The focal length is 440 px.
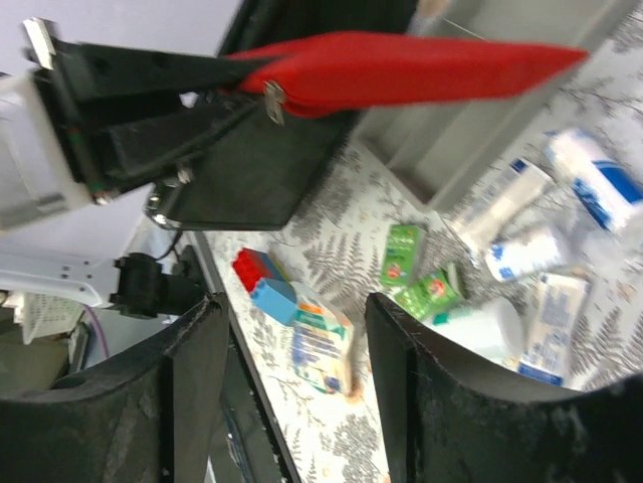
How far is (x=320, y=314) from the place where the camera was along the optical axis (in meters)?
0.47

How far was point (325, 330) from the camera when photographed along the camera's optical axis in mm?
458

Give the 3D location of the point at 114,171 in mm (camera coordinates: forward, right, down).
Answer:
(185, -91, -30)

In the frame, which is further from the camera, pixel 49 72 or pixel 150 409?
pixel 49 72

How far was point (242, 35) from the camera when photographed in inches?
12.38

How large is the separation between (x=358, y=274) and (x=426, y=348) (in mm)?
386

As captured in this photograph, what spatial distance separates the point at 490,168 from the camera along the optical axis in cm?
40.0

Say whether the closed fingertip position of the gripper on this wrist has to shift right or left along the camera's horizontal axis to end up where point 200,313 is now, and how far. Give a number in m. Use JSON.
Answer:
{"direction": "left", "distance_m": 0.025}

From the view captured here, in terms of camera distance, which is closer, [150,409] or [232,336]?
[150,409]

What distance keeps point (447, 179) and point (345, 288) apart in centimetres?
15.9

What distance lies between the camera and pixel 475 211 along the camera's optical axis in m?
0.40

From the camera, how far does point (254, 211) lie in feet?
1.50

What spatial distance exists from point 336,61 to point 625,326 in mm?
269

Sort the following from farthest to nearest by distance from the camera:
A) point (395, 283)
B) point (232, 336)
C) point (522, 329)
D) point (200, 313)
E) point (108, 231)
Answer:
point (108, 231)
point (232, 336)
point (395, 283)
point (522, 329)
point (200, 313)

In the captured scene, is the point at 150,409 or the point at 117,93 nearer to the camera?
the point at 150,409

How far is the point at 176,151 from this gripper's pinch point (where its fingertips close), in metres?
0.11

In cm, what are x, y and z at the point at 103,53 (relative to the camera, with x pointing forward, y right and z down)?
(17.9, -9.2, -7.9)

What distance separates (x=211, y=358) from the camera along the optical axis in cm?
11.7

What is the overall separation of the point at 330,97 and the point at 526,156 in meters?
0.24

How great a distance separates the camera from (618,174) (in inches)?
12.04

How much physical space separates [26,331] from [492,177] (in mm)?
1141

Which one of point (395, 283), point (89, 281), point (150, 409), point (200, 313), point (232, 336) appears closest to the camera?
point (150, 409)

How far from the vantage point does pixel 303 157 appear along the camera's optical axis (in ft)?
1.53

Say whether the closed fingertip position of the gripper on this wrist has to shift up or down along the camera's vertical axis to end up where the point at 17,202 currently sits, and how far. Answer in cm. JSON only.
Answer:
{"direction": "up", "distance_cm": 3.3}

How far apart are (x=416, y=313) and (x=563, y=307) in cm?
11.8

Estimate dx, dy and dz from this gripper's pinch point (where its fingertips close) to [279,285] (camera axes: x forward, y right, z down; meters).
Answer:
(0.376, -0.043, 0.033)

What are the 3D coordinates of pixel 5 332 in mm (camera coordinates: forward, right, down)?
(2623, -2006, 577)
